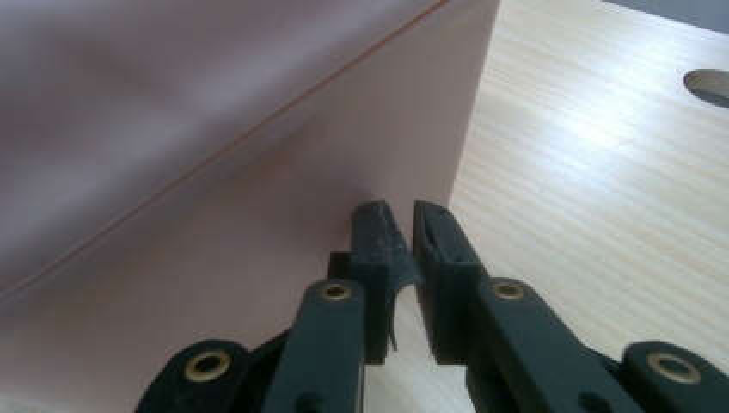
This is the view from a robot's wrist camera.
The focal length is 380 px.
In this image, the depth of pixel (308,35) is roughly 7 cm.
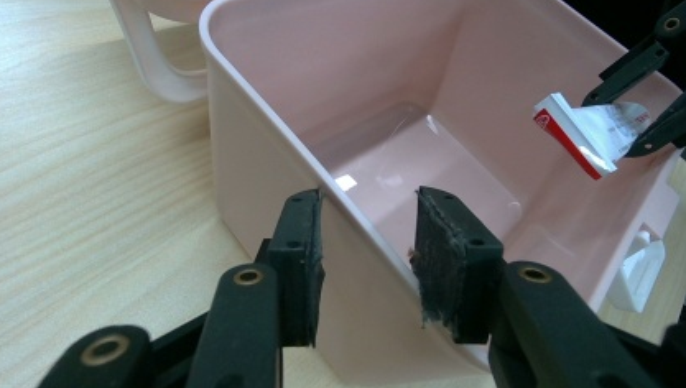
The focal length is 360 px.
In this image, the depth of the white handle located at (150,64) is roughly 20 cm.
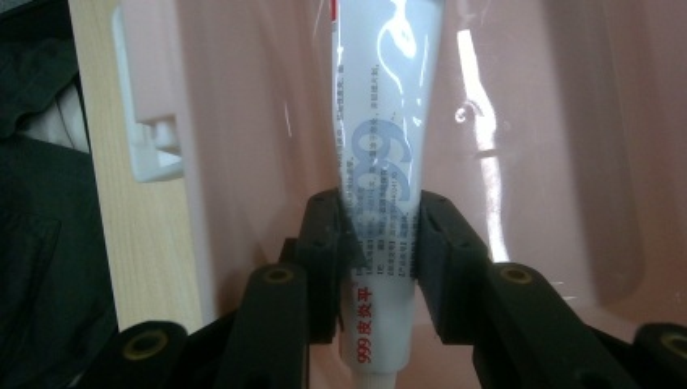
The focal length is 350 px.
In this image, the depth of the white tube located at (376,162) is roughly 8 cm.
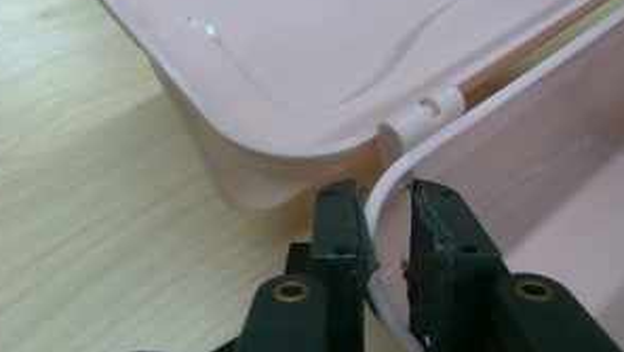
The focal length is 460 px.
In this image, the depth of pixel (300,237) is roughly 22 cm.
